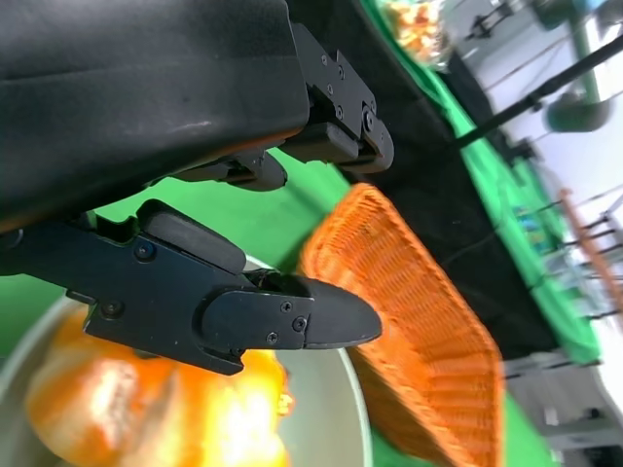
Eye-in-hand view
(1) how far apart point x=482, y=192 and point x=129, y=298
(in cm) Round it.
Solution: Roughly 90 cm in a straight line.
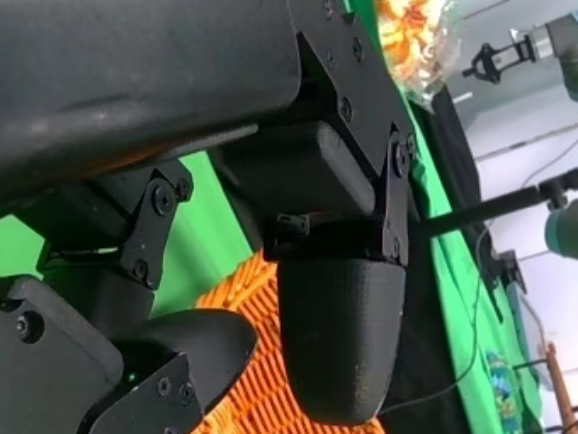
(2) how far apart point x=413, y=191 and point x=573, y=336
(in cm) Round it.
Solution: Roughly 130 cm in a straight line.
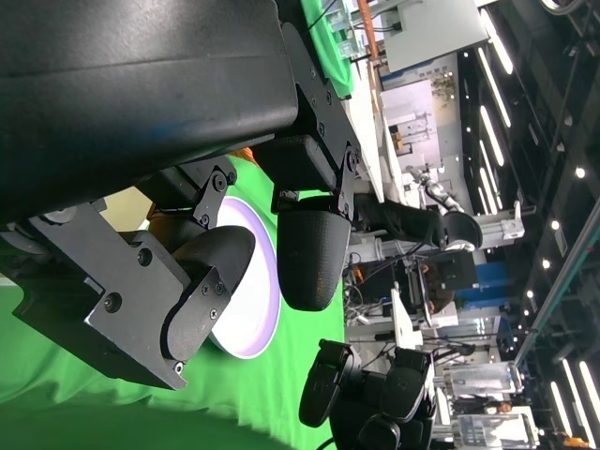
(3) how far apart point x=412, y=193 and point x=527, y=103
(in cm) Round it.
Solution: Roughly 343 cm in a straight line.
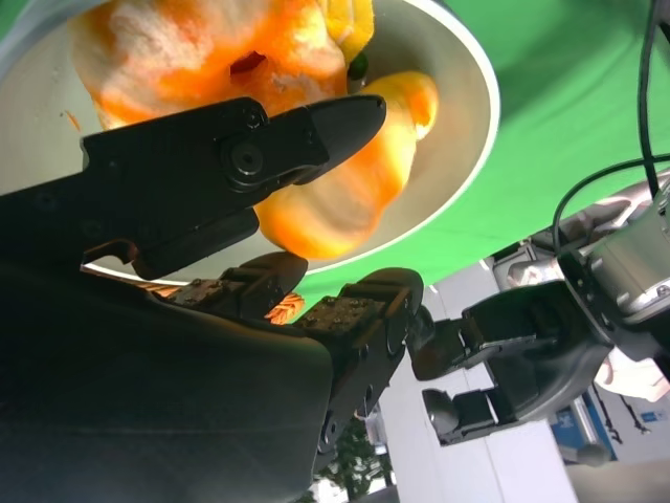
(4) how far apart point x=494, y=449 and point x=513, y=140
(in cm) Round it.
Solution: Roughly 241 cm in a straight line.
